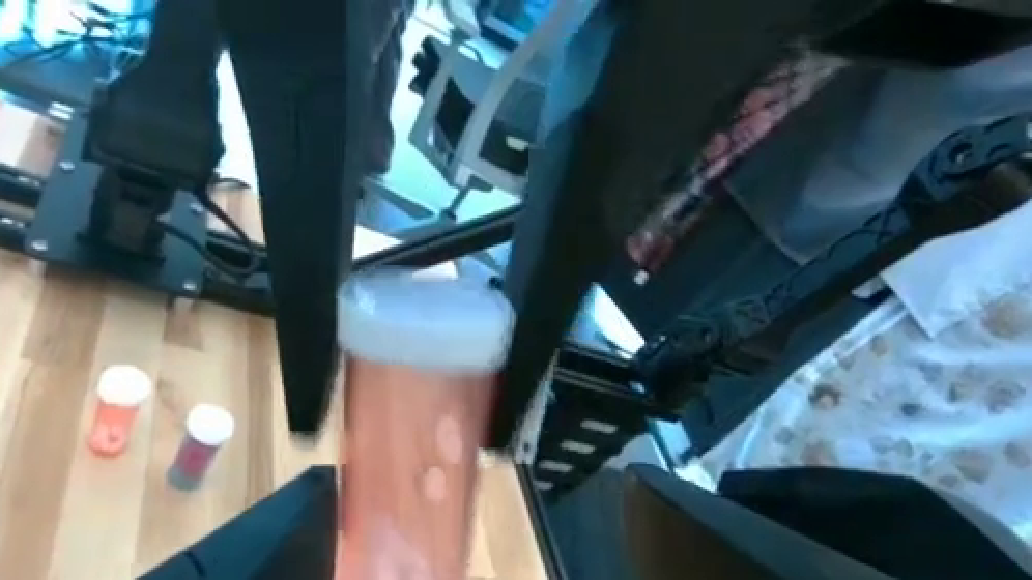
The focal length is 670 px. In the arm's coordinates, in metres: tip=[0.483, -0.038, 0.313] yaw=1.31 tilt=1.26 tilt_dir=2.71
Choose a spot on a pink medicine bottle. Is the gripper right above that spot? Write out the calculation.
Pink medicine bottle: pixel (409, 498)
Where the gripper would land: (481, 496)
Error right in the picture ≈ -0.014 m
Error up in the picture ≈ -0.006 m
Picture right, in the arm's axes = (cos(yaw), sin(yaw)) = (cos(1.31), sin(1.31)) = (0.258, 0.966)
Picture up, in the arm's axes = (-sin(yaw), cos(yaw)) = (-0.966, 0.258)
Move = error right × picture right + error up × picture up = -0.014 × (0.258, 0.966) + (-0.006) × (-0.966, 0.258) = (0.002, -0.015) m
Goal = tip + move = (0.483, -0.038) + (0.002, -0.015) = (0.485, -0.053) m
Length of the move = √(0.002² + (-0.015)²) = 0.015 m
Lined up (within 0.02 m)? 0.015 < 0.02, so yes
